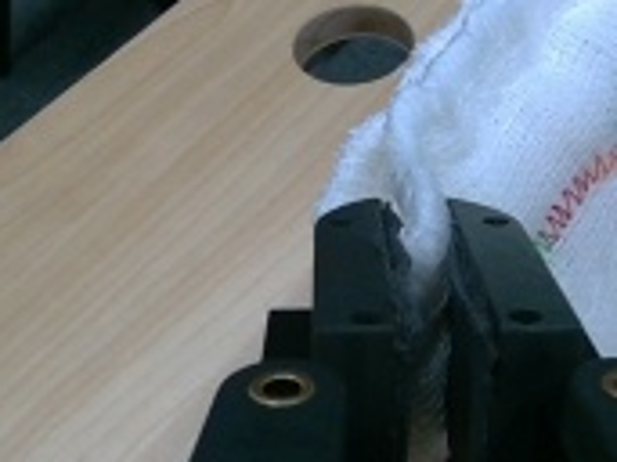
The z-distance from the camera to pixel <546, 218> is 10 centimetres.
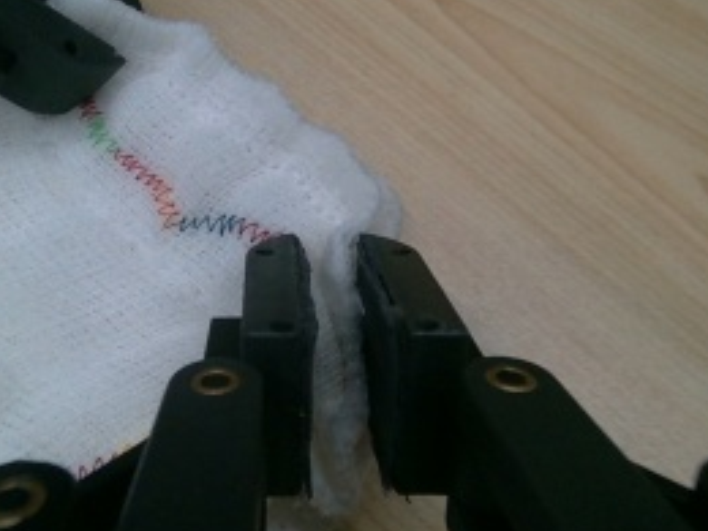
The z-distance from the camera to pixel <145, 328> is 9 centimetres.
